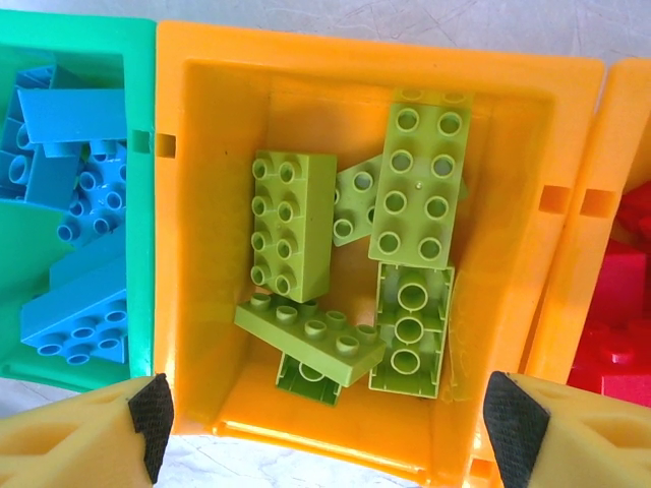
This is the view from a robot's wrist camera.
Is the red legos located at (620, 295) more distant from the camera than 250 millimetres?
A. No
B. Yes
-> A. No
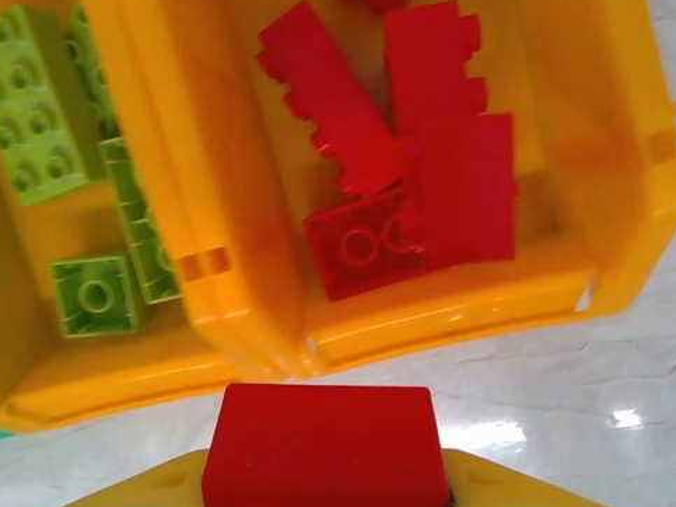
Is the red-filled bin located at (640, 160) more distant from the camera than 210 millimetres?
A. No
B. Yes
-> A. No
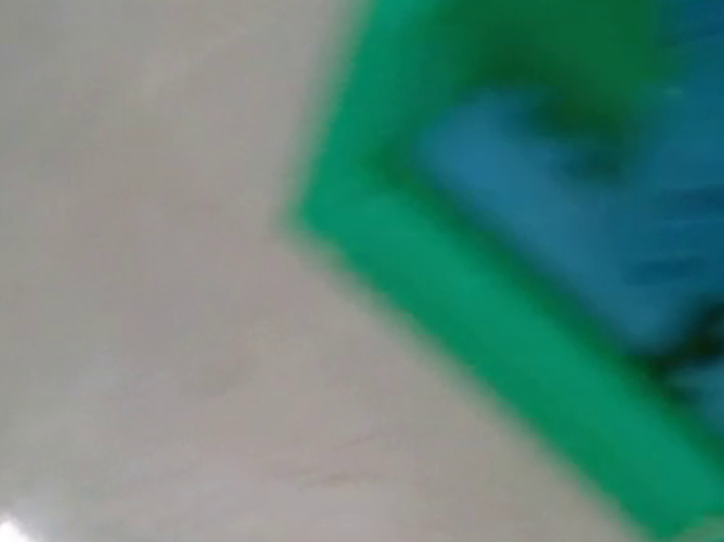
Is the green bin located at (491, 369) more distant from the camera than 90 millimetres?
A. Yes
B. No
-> A. Yes
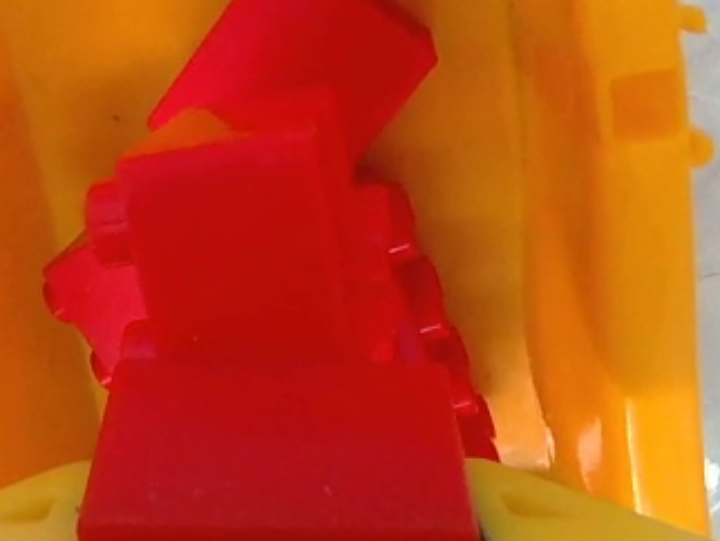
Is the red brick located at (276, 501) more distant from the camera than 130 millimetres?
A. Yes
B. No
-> B. No
